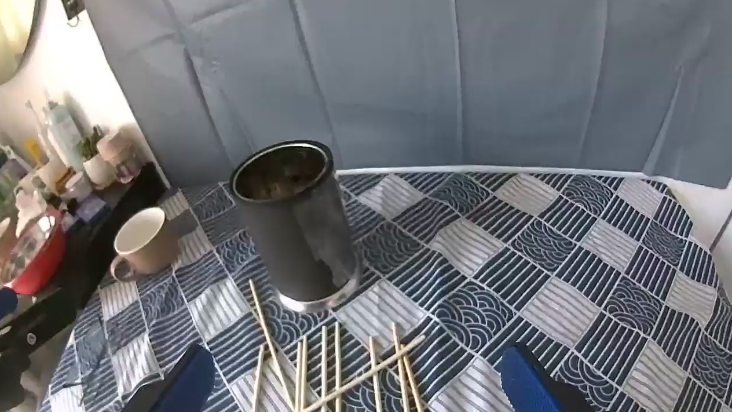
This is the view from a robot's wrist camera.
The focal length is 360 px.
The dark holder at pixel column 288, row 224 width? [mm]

98

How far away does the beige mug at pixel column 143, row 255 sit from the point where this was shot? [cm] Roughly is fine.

47

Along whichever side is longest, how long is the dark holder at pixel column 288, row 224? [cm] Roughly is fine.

20

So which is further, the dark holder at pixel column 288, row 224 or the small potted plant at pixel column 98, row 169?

small potted plant

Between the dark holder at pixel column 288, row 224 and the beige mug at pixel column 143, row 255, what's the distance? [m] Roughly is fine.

0.29

